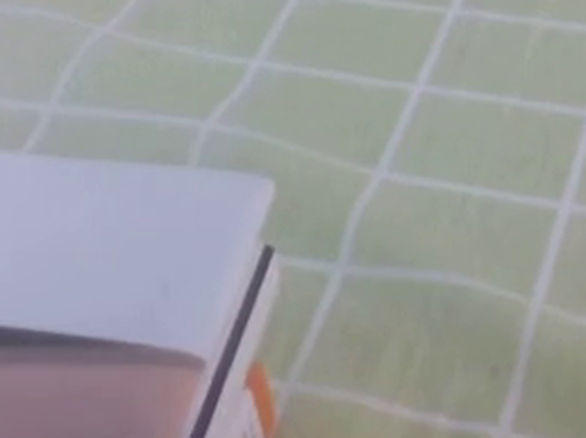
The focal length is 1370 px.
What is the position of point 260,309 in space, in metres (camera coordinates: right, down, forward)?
(-0.007, 0.018, 0.277)

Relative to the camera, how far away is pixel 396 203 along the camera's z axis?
0.365 meters

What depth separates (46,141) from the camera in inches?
15.15

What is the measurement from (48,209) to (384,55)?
0.191 meters

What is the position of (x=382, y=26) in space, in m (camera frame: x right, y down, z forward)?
(0.028, -0.060, 0.432)

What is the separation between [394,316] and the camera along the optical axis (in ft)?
1.087

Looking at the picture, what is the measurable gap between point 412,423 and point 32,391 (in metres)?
0.113

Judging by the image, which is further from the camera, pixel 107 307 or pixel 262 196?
pixel 262 196

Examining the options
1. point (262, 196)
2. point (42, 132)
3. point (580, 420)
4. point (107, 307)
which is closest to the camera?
point (107, 307)

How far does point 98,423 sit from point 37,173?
0.064 m

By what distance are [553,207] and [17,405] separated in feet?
0.614

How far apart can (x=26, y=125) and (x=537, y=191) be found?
0.144 metres

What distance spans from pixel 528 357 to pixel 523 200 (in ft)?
0.192

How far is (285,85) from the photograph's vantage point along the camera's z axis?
16.08 inches

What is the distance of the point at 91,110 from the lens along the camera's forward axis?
0.398 meters

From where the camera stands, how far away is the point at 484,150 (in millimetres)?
381

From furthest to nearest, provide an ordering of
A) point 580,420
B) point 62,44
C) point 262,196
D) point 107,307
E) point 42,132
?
point 62,44, point 42,132, point 580,420, point 262,196, point 107,307

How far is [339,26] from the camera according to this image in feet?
1.420

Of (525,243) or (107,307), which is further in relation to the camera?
(525,243)

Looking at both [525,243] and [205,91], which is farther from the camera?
[205,91]

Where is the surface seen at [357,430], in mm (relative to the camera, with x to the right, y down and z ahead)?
(14, 47, 303)

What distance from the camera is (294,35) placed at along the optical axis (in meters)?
0.429

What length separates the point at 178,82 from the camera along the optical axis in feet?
1.343
